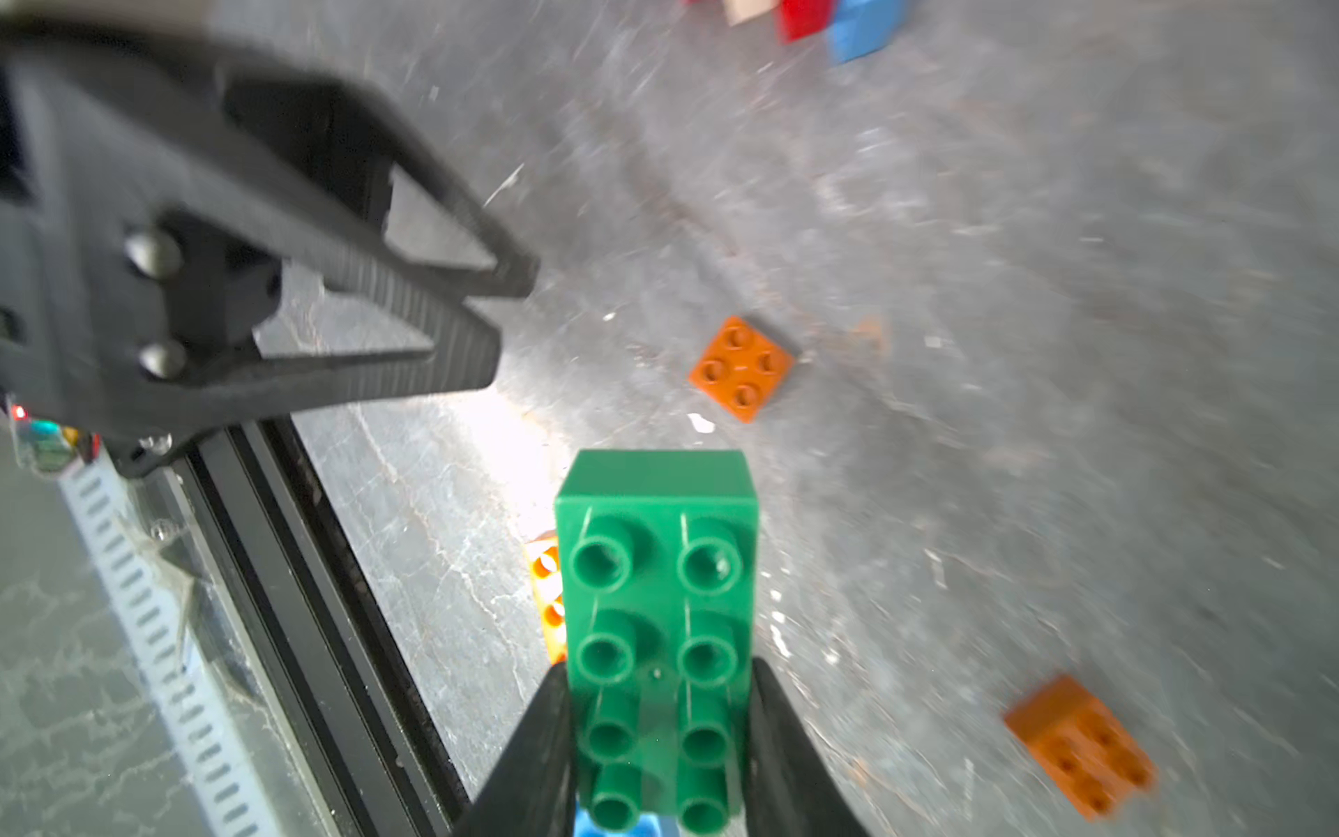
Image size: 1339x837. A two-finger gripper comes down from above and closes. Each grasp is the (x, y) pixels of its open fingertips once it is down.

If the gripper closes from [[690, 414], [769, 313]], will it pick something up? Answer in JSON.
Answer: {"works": true}

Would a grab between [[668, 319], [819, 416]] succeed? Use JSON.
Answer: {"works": true}

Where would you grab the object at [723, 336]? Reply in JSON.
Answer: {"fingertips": [[690, 335], [788, 411]]}

